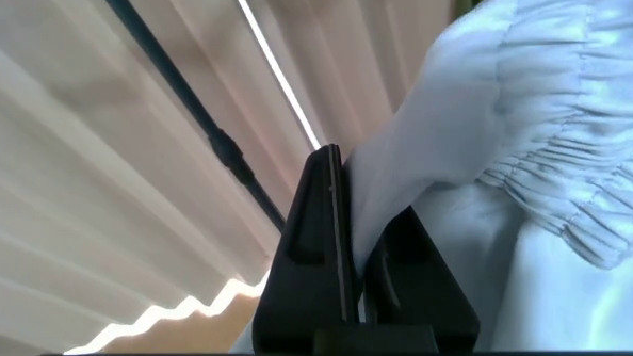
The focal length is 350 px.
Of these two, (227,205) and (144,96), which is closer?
(144,96)

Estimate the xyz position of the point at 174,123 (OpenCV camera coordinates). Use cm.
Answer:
(-32.7, -12.7, 79.4)

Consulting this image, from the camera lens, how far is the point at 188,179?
905mm

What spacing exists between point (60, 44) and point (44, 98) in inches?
4.51

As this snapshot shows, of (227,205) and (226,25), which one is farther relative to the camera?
(227,205)

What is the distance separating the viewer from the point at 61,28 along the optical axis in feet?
1.924

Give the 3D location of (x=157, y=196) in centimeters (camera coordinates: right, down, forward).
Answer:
(-41.2, 4.8, 89.5)

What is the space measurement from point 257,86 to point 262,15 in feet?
0.595

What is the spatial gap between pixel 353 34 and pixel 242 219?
0.663 metres

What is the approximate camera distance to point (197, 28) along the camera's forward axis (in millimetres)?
659

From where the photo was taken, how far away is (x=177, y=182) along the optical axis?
0.895 metres

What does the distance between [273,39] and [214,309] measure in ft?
3.379

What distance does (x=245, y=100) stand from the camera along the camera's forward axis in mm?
803

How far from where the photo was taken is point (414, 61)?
810 millimetres

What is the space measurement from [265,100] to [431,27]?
16.03 inches

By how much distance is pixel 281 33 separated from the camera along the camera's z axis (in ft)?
2.099

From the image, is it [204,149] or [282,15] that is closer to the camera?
[282,15]

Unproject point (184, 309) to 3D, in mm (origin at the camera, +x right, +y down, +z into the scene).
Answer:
(-492, 493, 1296)

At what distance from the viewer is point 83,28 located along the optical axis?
1.990 feet

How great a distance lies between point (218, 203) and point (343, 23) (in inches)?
23.92

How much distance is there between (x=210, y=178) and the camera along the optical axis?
0.948m
